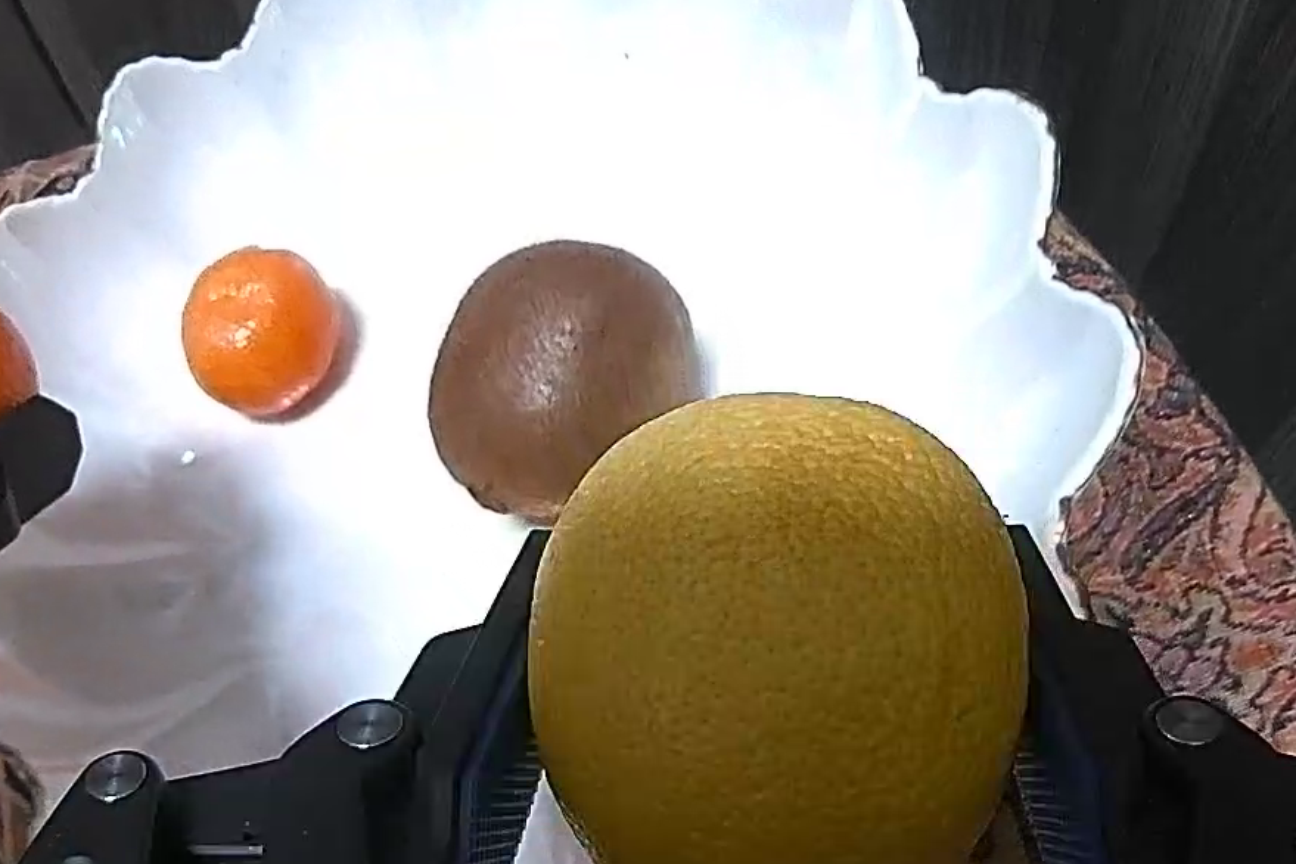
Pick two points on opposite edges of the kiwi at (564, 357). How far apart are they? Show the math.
True span ≈ 6.3 cm
Edges: (441, 460), (663, 275)
Apparent span = √((663 − 441)² + (460 − 275)²) = 289 px
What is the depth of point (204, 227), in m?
0.231
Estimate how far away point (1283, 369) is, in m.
0.283
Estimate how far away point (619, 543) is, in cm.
8.3
